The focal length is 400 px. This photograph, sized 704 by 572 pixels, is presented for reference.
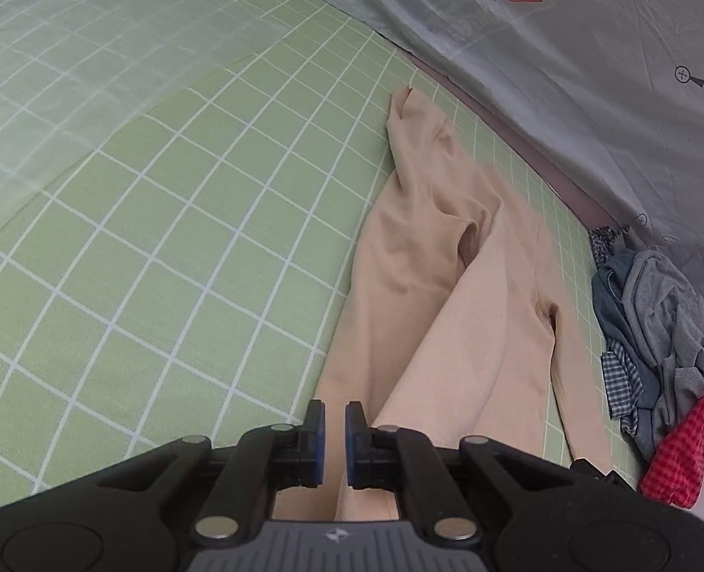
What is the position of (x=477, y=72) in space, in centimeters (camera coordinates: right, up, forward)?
(18.1, 30.8, 50.3)

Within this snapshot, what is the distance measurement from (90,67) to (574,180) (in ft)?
2.234

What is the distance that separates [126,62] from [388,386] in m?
0.321

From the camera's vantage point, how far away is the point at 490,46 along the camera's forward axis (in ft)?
1.562

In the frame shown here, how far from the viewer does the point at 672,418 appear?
457 mm

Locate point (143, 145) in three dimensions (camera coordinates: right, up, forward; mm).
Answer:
(-140, 98, 237)

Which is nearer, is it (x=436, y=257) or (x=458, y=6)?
(x=436, y=257)

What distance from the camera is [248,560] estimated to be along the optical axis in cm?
4.8

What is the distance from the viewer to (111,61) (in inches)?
9.64

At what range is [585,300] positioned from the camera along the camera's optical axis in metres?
0.530

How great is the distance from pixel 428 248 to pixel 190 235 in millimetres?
177

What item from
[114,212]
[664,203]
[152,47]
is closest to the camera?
[114,212]

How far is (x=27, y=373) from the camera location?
0.499 feet

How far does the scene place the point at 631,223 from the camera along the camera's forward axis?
24.27 inches

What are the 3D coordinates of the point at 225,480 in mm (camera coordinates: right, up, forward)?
(-25, -38, 70)

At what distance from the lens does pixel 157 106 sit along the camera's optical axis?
0.255m

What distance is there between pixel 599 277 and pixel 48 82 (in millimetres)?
731

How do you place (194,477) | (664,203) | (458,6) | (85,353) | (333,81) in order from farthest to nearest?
1. (664,203)
2. (458,6)
3. (333,81)
4. (85,353)
5. (194,477)

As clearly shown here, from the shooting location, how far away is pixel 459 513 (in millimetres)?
61

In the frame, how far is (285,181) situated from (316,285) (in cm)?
8.4

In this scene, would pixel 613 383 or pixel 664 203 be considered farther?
pixel 664 203

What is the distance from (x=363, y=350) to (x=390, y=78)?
14.05 inches

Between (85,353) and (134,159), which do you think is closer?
(85,353)
